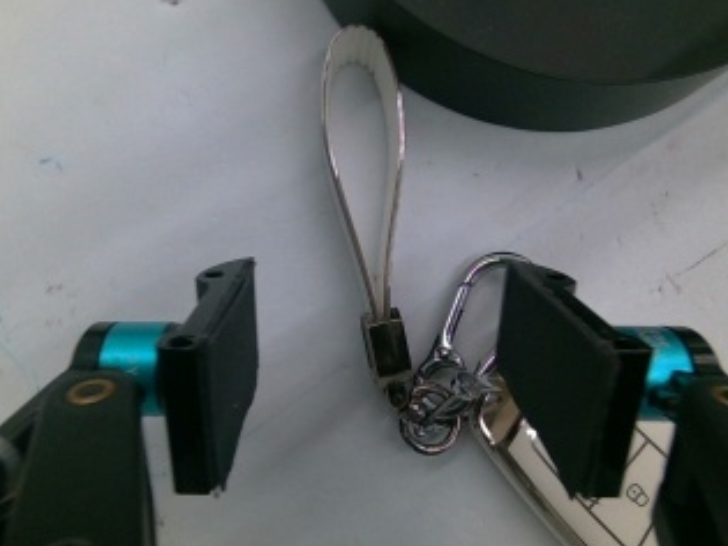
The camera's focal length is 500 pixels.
Prompt: How far is point x=405, y=165 from me, looking through this camera?
Response: 14.0 centimetres

Prompt: How far off is point x=447, y=276 from whoever took this picture?
Response: 13.8 centimetres

Prompt: is point x=19, y=47 more distant from the lens than point x=692, y=470
Yes or no?
Response: Yes

